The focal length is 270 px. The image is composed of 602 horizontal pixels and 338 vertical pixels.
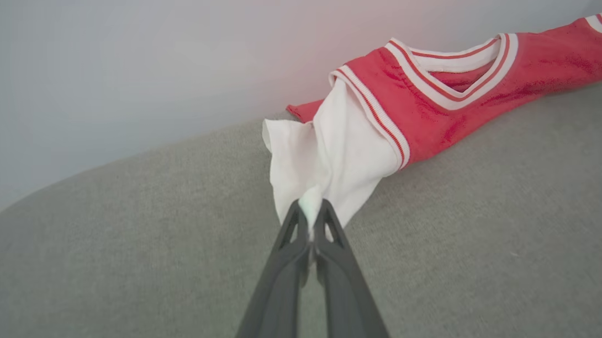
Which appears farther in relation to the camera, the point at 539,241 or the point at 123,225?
the point at 123,225

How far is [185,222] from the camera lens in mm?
206

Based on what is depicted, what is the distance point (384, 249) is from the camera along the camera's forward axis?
0.571ft

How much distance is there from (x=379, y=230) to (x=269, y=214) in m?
0.078

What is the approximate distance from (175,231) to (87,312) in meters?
0.076

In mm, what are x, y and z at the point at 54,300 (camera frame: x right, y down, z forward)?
(-176, 94, 195)

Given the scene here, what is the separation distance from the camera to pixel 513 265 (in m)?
0.159

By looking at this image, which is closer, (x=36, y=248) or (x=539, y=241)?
(x=539, y=241)

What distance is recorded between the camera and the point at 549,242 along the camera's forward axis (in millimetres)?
162

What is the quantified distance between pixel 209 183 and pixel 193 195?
0.048 ft

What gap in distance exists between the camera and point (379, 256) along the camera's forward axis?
0.566 ft

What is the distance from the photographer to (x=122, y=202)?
225mm

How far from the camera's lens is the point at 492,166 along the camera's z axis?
0.195 meters

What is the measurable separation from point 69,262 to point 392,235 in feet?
0.781

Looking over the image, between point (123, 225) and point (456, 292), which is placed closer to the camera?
point (456, 292)

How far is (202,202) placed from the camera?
211mm

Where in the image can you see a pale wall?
(128, 54)

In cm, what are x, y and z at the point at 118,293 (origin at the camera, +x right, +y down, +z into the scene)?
(-12.4, 8.5, 18.8)
